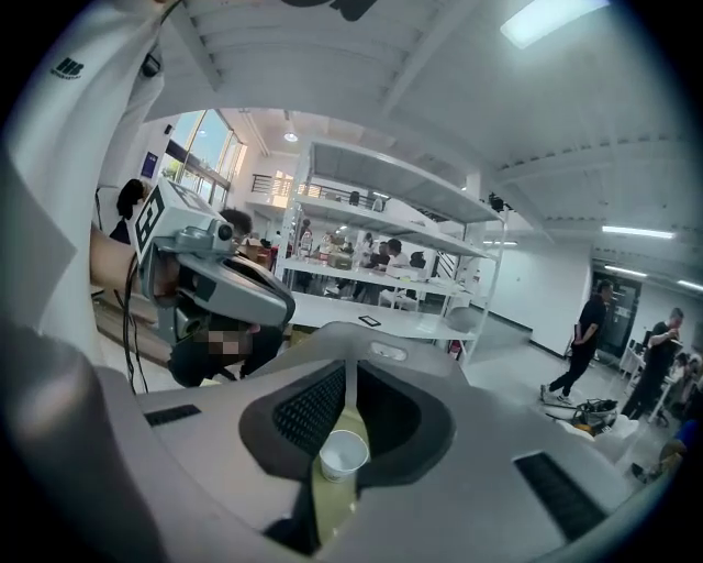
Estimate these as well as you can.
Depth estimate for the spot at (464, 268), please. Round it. About 155 centimeters
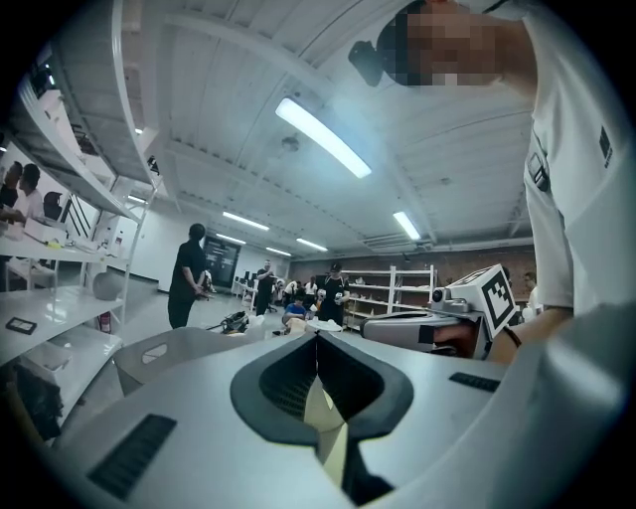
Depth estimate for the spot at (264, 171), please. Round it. About 233 centimeters
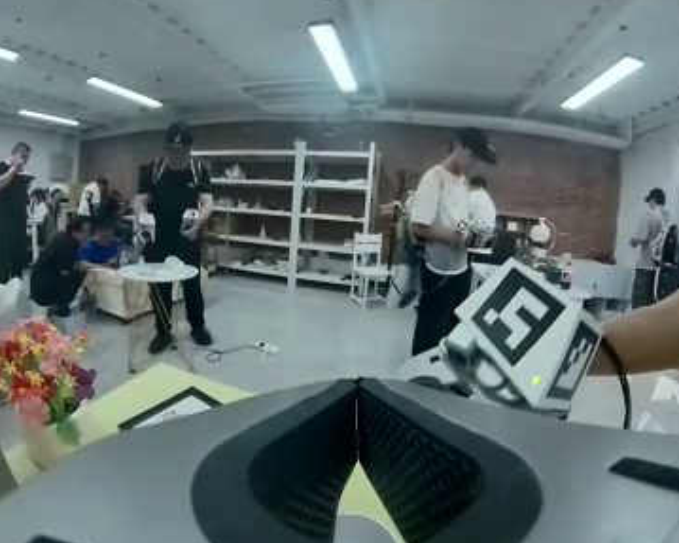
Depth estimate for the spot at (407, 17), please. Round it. About 199 centimeters
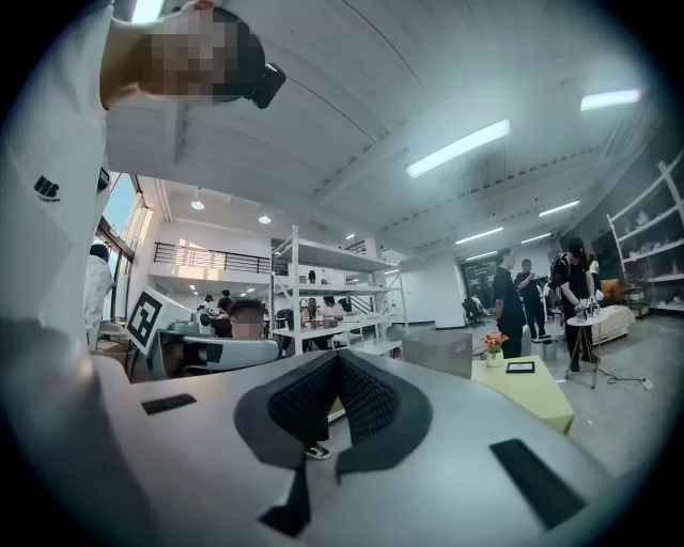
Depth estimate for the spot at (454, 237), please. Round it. About 436 centimeters
